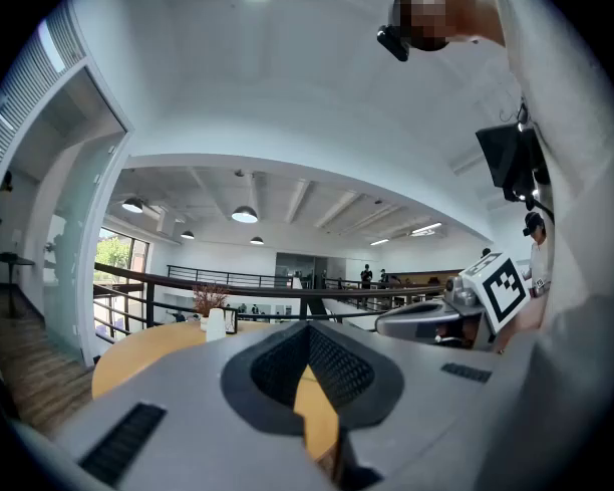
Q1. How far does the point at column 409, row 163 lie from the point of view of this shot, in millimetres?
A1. 1787 mm

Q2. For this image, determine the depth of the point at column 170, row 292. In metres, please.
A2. 4.632 m

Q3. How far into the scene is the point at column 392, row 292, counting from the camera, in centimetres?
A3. 140.0 cm

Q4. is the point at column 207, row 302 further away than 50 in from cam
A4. No

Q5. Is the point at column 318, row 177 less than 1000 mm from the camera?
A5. No

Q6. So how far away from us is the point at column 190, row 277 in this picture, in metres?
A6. 5.405 m

